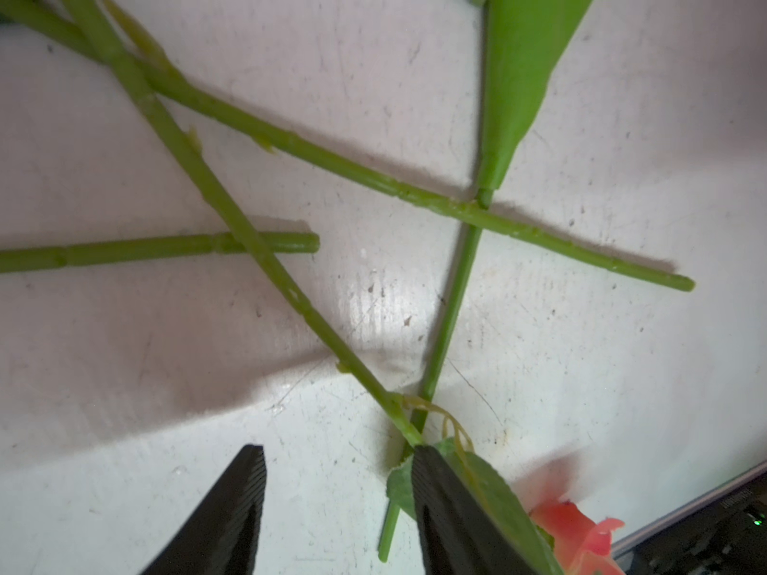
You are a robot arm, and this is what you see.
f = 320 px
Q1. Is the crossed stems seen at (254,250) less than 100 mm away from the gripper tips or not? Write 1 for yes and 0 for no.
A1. 1

